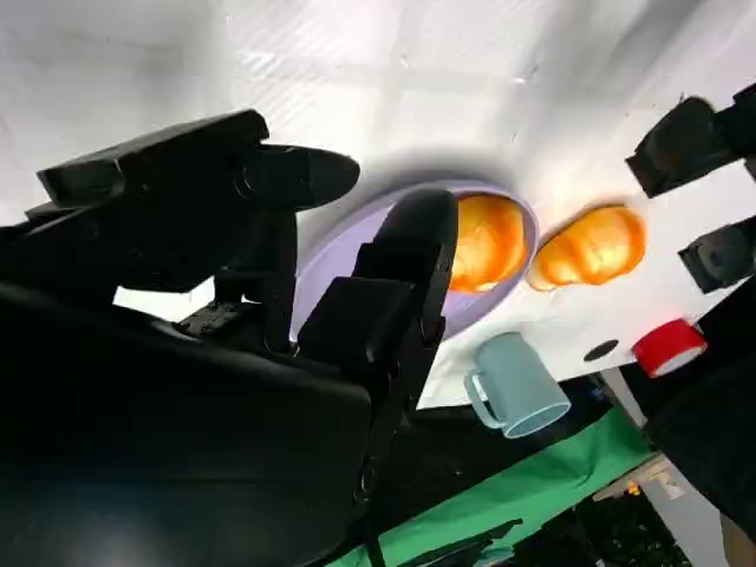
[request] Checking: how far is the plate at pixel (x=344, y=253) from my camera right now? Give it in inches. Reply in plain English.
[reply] Seen from the camera, the plate at pixel (x=344, y=253) lies at a depth of 12.7 inches.
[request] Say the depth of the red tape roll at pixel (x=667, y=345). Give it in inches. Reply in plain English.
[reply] The z-distance from the camera to the red tape roll at pixel (x=667, y=345) is 26.7 inches.
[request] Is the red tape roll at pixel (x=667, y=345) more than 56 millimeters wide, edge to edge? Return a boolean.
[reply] True
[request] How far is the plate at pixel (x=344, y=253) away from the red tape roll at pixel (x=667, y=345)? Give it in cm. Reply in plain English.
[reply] The distance separating the plate at pixel (x=344, y=253) and the red tape roll at pixel (x=667, y=345) is roughly 58.3 centimeters.
